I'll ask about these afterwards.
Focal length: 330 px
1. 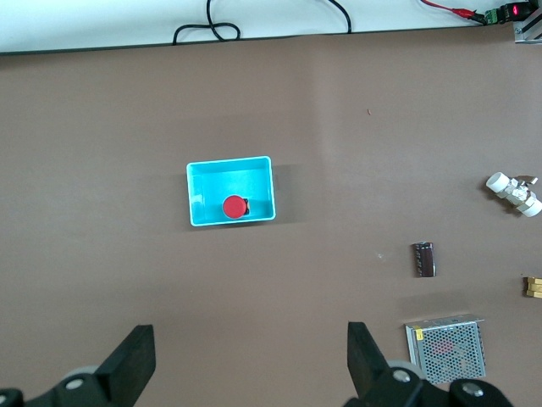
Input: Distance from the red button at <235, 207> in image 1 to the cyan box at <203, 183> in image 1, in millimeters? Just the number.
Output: 119
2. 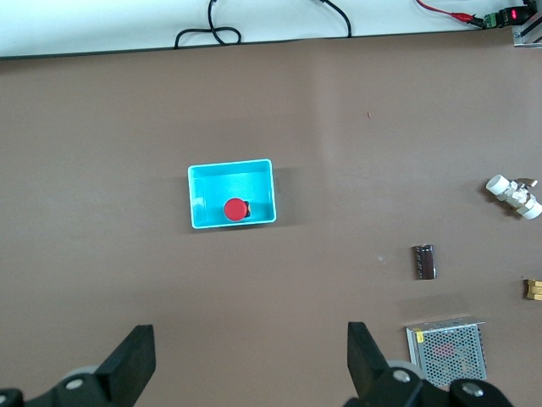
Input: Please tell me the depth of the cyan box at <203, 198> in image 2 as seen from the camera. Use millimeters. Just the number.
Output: 628
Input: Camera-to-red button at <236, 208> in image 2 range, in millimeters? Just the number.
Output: 545
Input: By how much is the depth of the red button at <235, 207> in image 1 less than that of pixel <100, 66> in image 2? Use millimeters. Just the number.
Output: 104
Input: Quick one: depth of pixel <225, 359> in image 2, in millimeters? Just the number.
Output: 613
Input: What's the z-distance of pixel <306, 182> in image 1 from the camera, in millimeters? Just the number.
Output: 625
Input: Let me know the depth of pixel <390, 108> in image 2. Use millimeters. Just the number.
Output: 633
